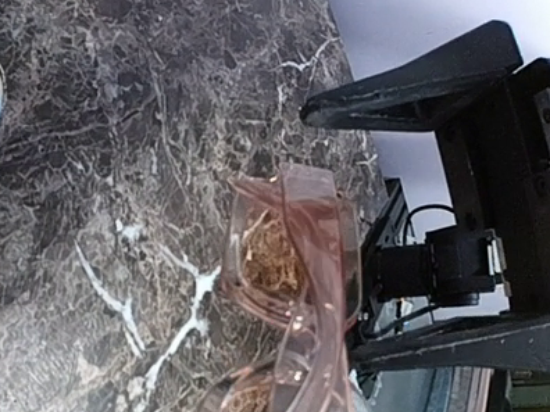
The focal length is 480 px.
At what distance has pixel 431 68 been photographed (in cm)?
15.2

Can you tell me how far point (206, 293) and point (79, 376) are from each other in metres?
0.110

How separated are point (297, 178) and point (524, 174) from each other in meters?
0.088

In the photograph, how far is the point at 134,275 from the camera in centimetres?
25.1

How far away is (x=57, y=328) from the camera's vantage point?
0.203 m

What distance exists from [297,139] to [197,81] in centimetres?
14.4

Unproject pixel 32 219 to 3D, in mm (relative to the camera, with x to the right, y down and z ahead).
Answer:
(-112, 5, 201)

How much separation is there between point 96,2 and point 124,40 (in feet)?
0.099

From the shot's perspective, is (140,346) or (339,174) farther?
(339,174)

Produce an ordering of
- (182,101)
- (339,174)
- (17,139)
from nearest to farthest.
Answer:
(17,139), (182,101), (339,174)

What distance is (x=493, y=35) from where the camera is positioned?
15.1cm

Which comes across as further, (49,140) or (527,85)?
(49,140)

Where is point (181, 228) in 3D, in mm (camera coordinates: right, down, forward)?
(-58, 13, 291)

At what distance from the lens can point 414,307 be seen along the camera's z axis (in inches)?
24.53

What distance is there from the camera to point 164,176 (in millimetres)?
284

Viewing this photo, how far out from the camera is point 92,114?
24.2cm

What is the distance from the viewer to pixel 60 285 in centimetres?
20.9

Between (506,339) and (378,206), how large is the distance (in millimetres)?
490

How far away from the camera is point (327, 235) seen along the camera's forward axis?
140 mm

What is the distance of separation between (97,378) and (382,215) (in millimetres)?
478

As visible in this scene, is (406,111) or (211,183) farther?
(211,183)

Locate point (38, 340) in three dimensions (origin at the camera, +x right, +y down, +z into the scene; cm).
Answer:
(-10.8, 6.0, 19.2)

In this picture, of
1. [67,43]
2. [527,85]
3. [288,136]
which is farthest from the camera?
[288,136]
